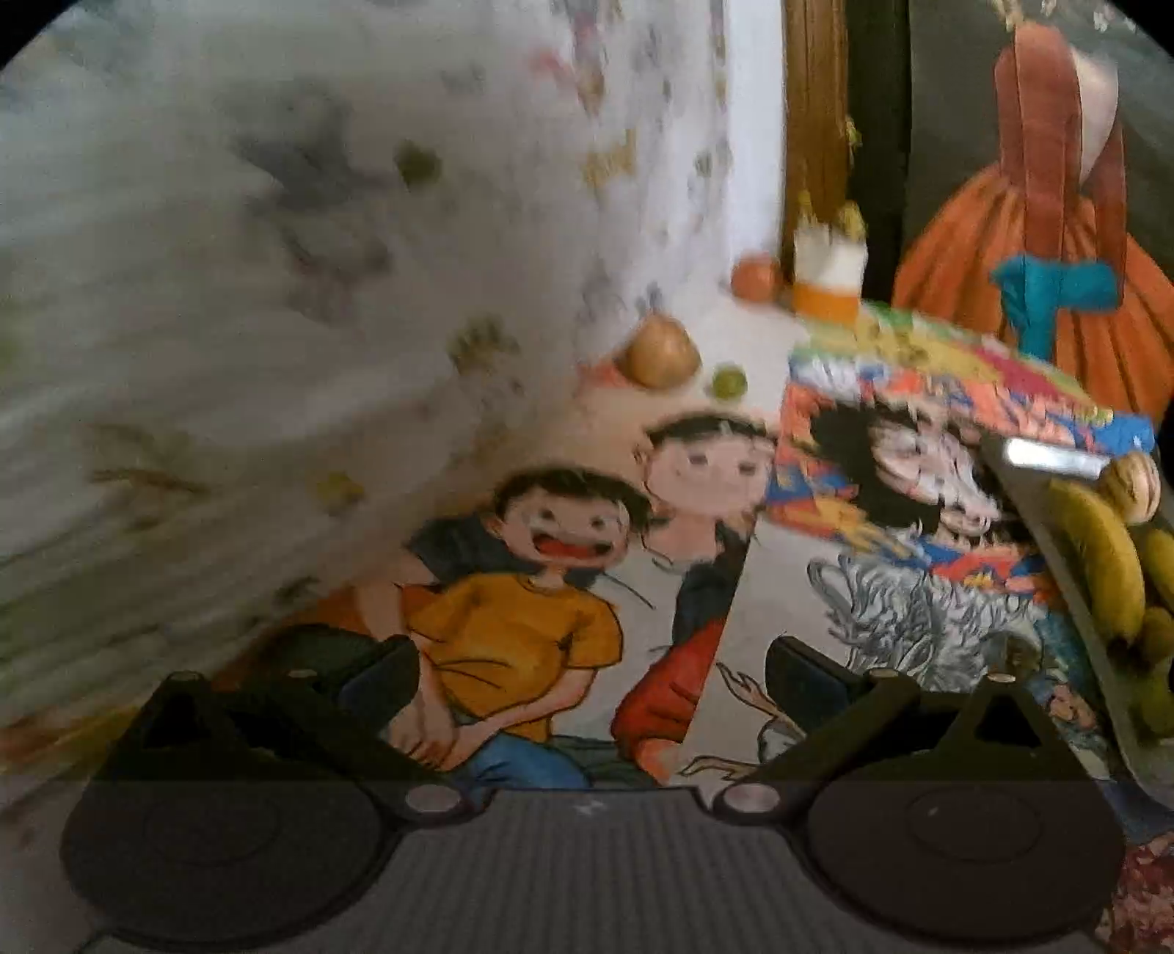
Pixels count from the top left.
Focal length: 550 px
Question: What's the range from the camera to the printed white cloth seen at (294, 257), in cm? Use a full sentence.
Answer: Seen from the camera, the printed white cloth seen at (294, 257) lies at a depth of 11.9 centimetres.

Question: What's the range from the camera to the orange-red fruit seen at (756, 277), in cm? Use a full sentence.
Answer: Seen from the camera, the orange-red fruit seen at (756, 277) lies at a depth of 56.4 centimetres.

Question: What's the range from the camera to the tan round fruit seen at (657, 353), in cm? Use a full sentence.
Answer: Seen from the camera, the tan round fruit seen at (657, 353) lies at a depth of 35.2 centimetres.

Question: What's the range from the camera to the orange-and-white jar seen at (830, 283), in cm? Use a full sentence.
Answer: Seen from the camera, the orange-and-white jar seen at (830, 283) lies at a depth of 50.8 centimetres.

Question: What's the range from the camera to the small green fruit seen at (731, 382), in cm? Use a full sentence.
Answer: Seen from the camera, the small green fruit seen at (731, 382) lies at a depth of 36.0 centimetres.

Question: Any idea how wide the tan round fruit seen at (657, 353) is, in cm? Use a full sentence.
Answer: The real width of the tan round fruit seen at (657, 353) is roughly 4.9 centimetres.

